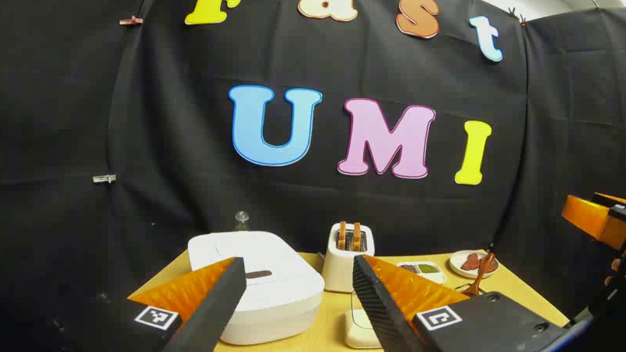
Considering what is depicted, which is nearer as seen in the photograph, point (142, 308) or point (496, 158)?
point (142, 308)

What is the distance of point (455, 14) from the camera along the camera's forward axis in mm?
716

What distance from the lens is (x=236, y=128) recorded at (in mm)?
814

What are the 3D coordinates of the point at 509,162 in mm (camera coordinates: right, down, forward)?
(795, -27, 768)

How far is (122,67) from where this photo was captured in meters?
0.669

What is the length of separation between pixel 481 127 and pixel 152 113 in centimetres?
124.5

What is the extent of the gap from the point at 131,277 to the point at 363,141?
1.156 meters

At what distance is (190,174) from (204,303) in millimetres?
818

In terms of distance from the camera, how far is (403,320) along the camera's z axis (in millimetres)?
79

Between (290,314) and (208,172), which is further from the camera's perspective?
(208,172)

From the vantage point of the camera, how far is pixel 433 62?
768mm

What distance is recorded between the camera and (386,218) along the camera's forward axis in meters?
0.856

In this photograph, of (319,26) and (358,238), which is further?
(319,26)

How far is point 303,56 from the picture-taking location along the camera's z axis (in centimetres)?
78.9

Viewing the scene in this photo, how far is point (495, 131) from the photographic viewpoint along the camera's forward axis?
755 millimetres

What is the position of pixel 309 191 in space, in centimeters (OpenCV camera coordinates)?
(-1.3, 6.2, 86.4)

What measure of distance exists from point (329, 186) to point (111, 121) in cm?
87.4

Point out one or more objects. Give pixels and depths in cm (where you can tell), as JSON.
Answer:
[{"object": "white toaster", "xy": [348, 257]}, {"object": "wooden spoon", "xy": [474, 287], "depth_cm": 46.1}, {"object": "white rice cooker", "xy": [264, 286], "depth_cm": 36.9}, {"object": "pale shallow container", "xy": [359, 328], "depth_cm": 43.3}]
